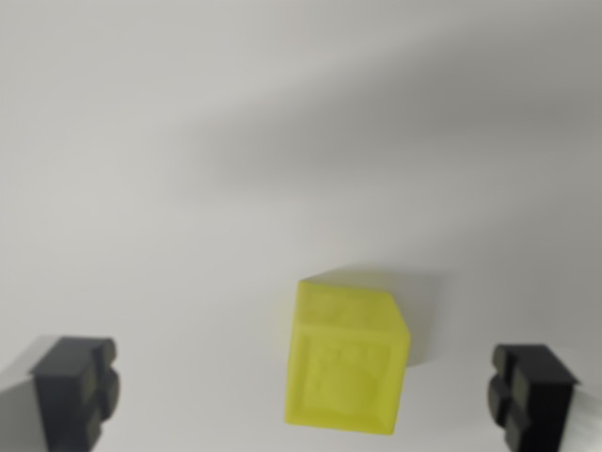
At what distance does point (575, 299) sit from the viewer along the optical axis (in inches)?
10.87

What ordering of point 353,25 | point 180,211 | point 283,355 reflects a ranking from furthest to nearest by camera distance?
point 283,355 → point 180,211 → point 353,25

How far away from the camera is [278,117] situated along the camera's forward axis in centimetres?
24.7

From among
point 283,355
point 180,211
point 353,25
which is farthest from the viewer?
point 283,355

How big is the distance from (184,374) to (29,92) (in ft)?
0.575

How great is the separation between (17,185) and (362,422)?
0.712ft

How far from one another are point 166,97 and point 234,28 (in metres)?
0.048

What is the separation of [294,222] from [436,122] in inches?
3.61

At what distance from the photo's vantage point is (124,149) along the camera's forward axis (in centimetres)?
25.1

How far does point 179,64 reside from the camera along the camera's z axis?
24.0cm

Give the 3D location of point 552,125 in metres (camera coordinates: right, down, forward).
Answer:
(0.127, -0.053, 0.250)

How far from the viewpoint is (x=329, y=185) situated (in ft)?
0.843

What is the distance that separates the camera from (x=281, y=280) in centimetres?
27.1

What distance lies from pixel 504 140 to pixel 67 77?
226mm

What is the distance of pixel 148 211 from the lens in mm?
260

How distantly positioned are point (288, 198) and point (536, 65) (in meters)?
0.143

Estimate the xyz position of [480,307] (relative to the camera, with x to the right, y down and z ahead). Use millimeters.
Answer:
(99, 46, 277)

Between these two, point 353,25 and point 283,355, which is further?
point 283,355

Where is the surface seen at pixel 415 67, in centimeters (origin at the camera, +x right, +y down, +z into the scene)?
(5.4, -8.1, 24.1)

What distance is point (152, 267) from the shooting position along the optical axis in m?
0.269

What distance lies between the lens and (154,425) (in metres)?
0.296

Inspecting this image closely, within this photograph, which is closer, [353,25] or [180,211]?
[353,25]
